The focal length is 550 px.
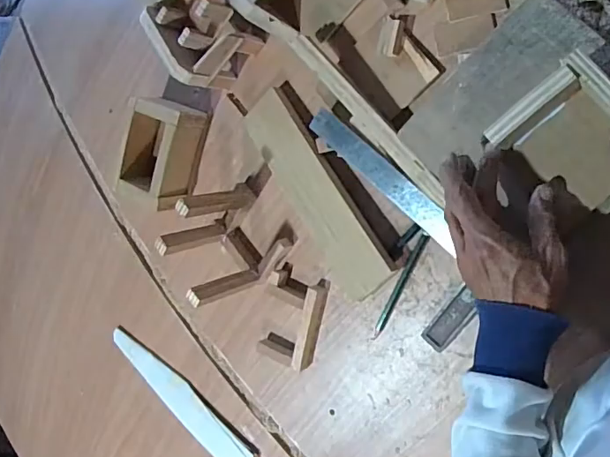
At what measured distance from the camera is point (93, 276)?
841mm

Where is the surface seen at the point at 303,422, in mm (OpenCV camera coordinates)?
(-9, 227, 628)

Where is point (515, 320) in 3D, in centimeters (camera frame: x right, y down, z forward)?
(15.3, 6.7, 37.0)

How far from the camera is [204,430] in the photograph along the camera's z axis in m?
0.72

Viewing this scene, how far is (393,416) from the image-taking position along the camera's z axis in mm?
558

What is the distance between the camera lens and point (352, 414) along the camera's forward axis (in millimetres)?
587

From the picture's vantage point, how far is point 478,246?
0.38m

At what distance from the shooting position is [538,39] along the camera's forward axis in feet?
1.36

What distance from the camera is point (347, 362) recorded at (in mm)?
583

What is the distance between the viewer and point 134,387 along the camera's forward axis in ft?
2.65

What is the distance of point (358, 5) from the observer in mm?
551

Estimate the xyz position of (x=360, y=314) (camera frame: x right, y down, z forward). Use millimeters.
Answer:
(59, 90, 565)

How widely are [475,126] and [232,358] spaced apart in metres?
0.41
